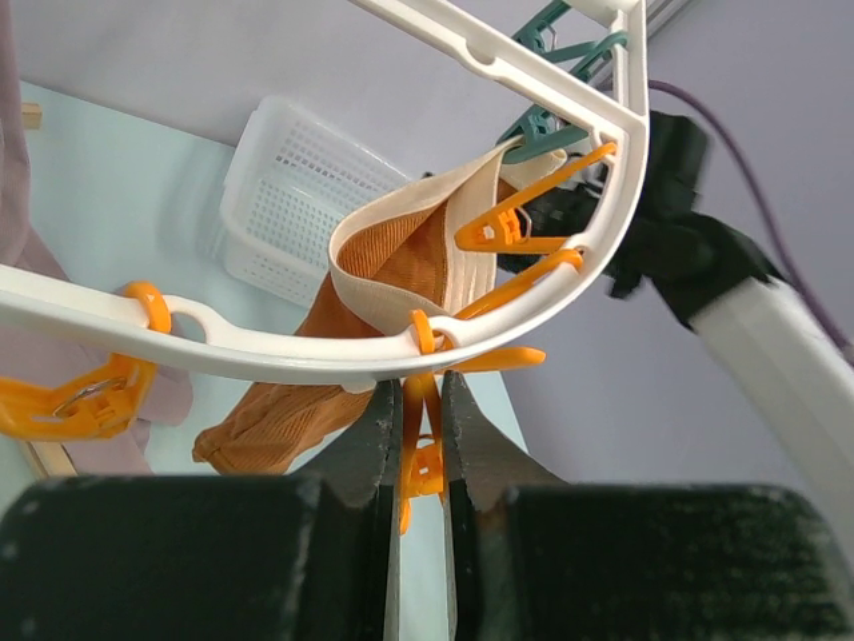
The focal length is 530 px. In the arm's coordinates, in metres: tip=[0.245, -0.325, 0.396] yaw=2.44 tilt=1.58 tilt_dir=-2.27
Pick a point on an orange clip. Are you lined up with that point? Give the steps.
Orange clip: at (96, 406)
Where the gripper would land, going straight down: (423, 391)
Gap right in the picture ≈ -0.070 m
Gap up in the picture ≈ -0.011 m
Picture right, in the arm's axes = (cos(yaw), sin(yaw)) = (cos(2.44), sin(2.44)) = (-0.764, 0.645)
Picture up, in the arm's axes = (-sin(yaw), cos(yaw)) = (-0.645, -0.764)
Move = gap right * picture right + gap up * picture up = -0.070 * (-0.764, 0.645) + (-0.011) * (-0.645, -0.764) = (0.061, -0.037) m
New position = tip + move = (0.245, -0.325) + (0.061, -0.037) = (0.306, -0.362) m
Length of the move = sqrt(0.061^2 + (-0.037)^2) = 0.071 m
Lined up (within 0.02 m)? 0.071 >= 0.02, so no
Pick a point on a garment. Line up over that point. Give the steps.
Garment: at (40, 359)
Where the gripper would land, going straight down: (423, 391)
Gap right in the picture ≈ -0.104 m
Gap up in the picture ≈ 0.144 m
Picture right, in the arm's axes = (cos(yaw), sin(yaw)) = (cos(2.44), sin(2.44)) = (-0.764, 0.645)
Picture up, in the arm's axes = (-sin(yaw), cos(yaw)) = (-0.645, -0.764)
Move = gap right * picture right + gap up * picture up = -0.104 * (-0.764, 0.645) + 0.144 * (-0.645, -0.764) = (-0.013, -0.177) m
New position = tip + move = (0.245, -0.325) + (-0.013, -0.177) = (0.232, -0.502) m
Length of the move = sqrt((-0.013)^2 + (-0.177)^2) = 0.177 m
Lined up before the move (within 0.02 m)? 0.177 >= 0.02, so no
